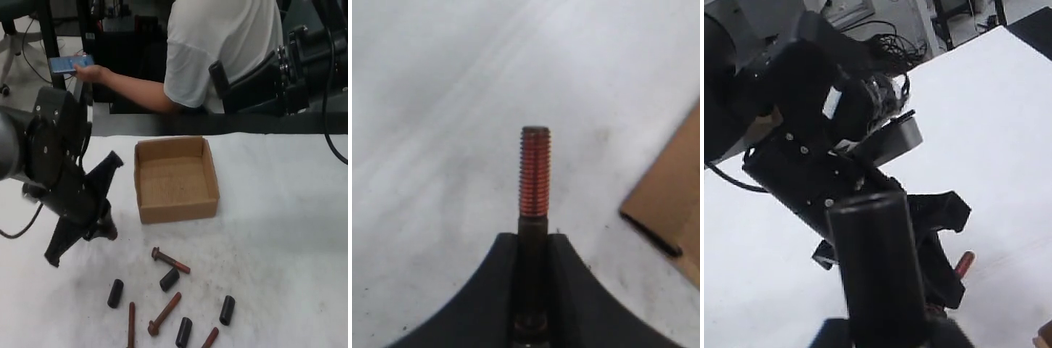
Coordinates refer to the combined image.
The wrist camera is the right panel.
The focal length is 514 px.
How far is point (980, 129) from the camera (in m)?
0.615
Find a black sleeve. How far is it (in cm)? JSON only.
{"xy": [874, 268], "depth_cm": 11.0}
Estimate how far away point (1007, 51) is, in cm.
72.0
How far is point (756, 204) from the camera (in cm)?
66.9
